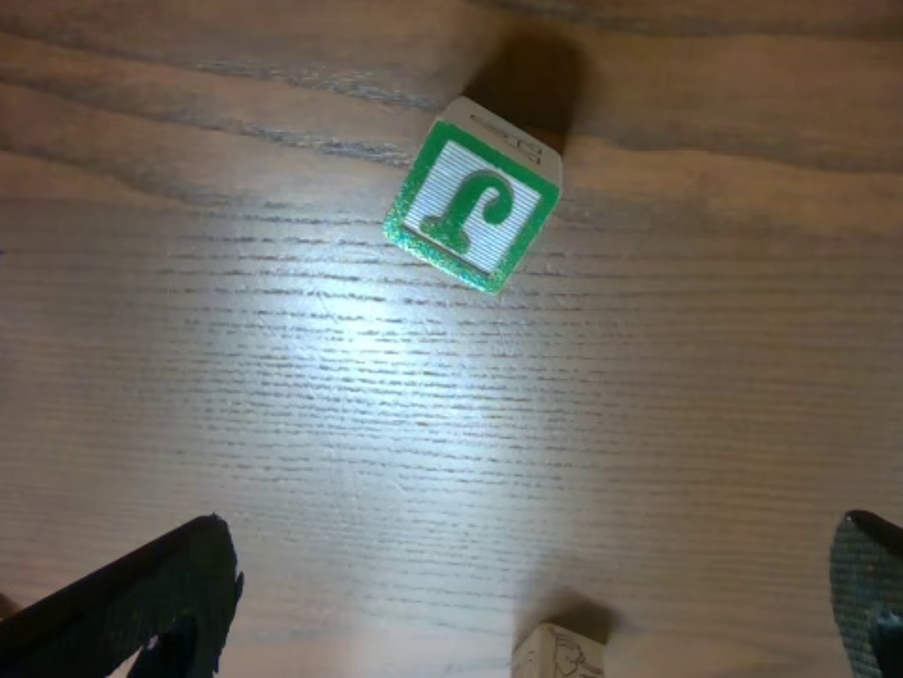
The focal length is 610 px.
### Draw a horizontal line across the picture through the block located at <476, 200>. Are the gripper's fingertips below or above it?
below

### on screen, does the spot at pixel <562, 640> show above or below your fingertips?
below

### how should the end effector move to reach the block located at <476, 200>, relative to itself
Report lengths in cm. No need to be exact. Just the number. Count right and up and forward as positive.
[-1, 4, 6]

